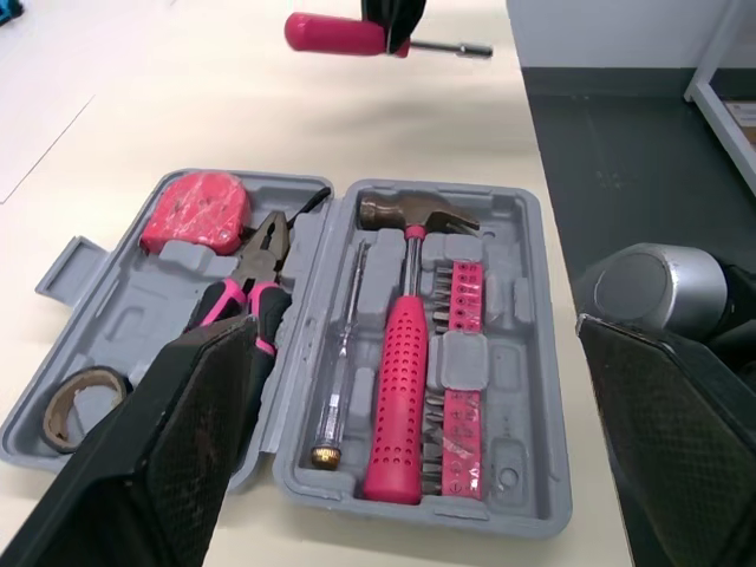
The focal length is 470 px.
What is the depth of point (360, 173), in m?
0.339
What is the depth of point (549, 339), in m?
0.220
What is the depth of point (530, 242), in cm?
26.0
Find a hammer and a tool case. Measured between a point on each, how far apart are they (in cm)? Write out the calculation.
Hammer: at (418, 213), depth ≈ 28.0 cm
Tool case: at (132, 298), depth ≈ 26.3 cm
Offset in the image plane ≈ 17.1 cm
Depth offset = 28.0 - 26.3 = 1.7 cm
Distance = √(offset in the image plane² + depth offset²) = √(17.1² + 1.7²) = 17.2 cm
